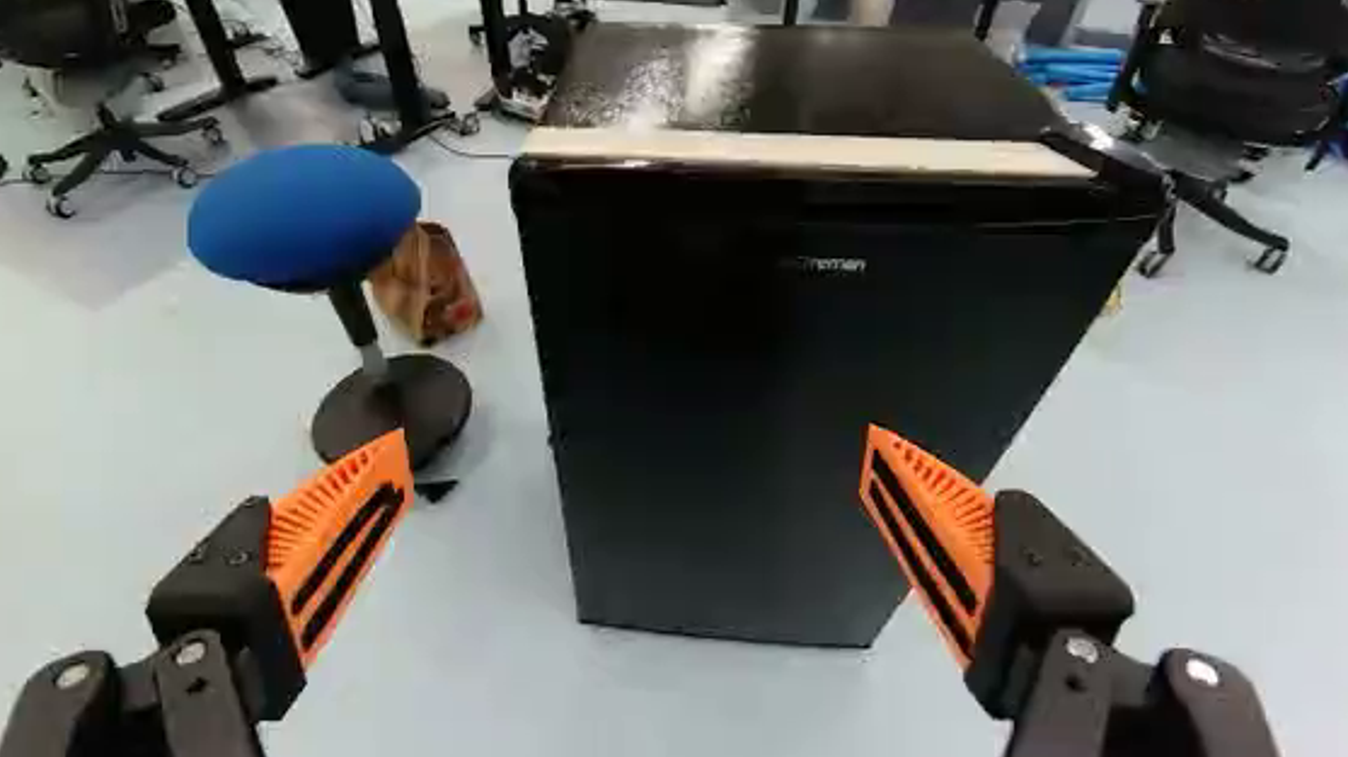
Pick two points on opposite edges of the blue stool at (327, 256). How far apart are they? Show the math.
Actual span: about 58.6 cm
Endpoints: (262, 153), (445, 444)
Span in the image = sqrt((445 - 262)^2 + (444 - 153)^2) = 344 px
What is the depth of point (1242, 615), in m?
0.911
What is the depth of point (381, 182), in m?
0.826
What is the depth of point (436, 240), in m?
1.231
